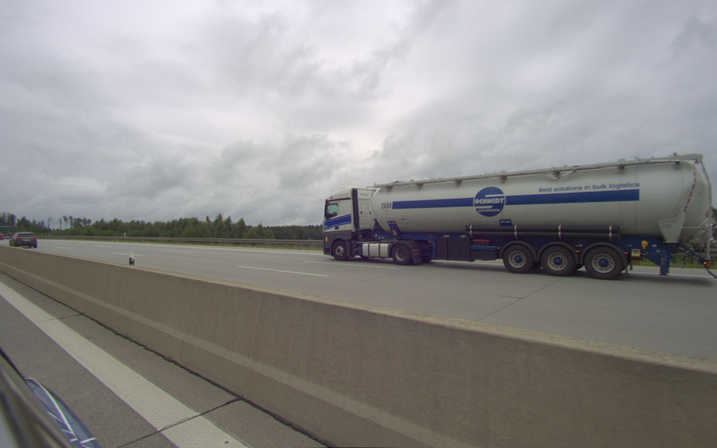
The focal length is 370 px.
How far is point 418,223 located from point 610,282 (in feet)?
24.1

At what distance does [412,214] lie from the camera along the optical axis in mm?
17669

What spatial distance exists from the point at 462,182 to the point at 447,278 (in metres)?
4.52

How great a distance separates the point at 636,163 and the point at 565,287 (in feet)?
15.9

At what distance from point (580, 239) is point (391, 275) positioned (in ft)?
21.5

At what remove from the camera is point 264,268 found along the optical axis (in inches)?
648

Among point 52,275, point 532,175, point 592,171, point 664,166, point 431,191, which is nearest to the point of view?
point 52,275

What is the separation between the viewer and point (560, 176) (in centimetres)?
1299

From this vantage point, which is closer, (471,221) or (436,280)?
(436,280)

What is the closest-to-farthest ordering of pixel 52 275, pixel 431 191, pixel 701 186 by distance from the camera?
1. pixel 52 275
2. pixel 701 186
3. pixel 431 191

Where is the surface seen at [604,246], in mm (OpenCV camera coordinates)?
(8252, 753, 12246)

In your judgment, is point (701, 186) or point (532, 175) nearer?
point (701, 186)

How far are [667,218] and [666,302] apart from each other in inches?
161

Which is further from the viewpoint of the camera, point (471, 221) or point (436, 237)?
point (436, 237)

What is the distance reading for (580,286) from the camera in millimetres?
10563

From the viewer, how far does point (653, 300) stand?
8.37m

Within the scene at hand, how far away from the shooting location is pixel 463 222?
1517cm

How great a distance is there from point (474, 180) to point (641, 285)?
6.50 metres

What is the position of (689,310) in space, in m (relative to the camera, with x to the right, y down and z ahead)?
(6.65, 1.69, 7.37)

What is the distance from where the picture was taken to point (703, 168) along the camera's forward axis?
414 inches

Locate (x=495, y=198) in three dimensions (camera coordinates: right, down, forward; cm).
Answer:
(541, -90, 1413)

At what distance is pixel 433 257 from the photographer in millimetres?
15976

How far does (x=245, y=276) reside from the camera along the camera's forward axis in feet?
45.4
